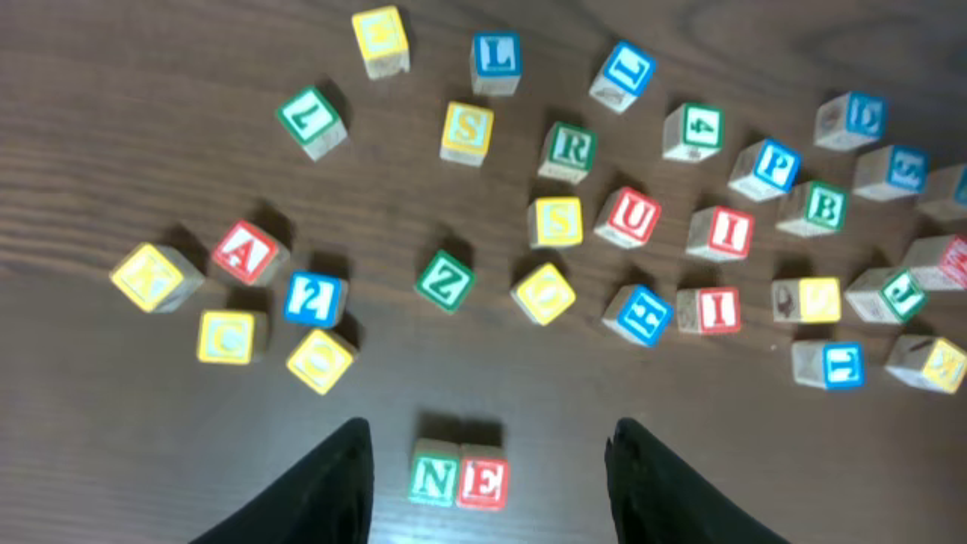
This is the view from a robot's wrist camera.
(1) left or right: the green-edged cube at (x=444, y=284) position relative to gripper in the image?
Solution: Left.
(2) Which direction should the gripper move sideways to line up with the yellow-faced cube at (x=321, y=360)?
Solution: Left.
